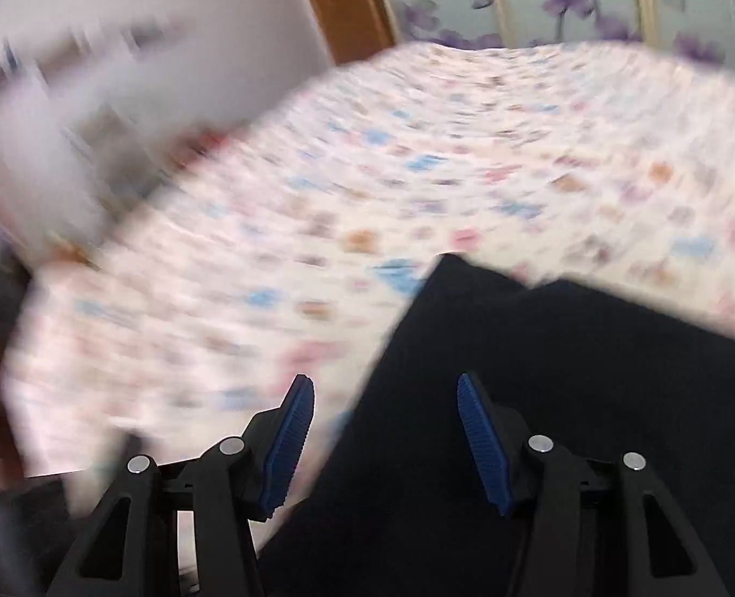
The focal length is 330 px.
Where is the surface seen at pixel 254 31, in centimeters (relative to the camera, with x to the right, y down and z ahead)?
(-95.6, -216.2, 194.7)

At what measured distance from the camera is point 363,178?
14.85 inches

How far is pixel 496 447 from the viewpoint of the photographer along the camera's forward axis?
7.4 cm

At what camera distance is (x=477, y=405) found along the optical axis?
0.094 metres

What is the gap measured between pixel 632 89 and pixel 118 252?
103.4 centimetres

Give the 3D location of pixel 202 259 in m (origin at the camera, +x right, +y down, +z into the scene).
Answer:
(-0.209, -0.049, 0.383)

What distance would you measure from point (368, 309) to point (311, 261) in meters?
0.090

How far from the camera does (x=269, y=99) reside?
2.330 metres

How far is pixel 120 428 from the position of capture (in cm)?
23.3

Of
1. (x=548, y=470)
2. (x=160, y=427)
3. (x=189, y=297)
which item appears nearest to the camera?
(x=548, y=470)

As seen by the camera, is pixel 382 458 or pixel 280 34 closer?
pixel 382 458

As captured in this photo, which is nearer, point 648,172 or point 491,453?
point 491,453

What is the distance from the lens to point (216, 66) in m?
1.846

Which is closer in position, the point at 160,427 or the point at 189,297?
the point at 160,427

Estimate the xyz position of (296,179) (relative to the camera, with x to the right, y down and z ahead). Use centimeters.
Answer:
(-9.9, -16.4, 43.5)

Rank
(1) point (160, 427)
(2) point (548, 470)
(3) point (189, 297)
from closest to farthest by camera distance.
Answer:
(2) point (548, 470) → (1) point (160, 427) → (3) point (189, 297)

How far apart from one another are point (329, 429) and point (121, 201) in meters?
2.051

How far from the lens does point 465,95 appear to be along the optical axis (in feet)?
1.653

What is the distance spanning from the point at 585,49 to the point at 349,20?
92.03 inches

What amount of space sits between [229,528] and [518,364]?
13.0 cm

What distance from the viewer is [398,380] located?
5.90 inches

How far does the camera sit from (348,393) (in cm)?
19.6

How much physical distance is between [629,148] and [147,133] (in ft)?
7.915
